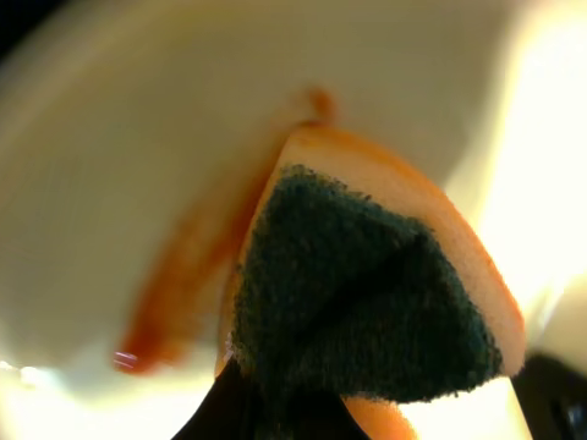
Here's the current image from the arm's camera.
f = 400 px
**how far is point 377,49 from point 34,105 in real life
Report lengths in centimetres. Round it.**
6 cm or so.

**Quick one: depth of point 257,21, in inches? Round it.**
Maybe 3 in.

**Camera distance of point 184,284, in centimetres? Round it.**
8 cm.

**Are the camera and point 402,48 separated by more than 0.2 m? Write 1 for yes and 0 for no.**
0

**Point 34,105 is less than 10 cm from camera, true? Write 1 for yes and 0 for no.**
1

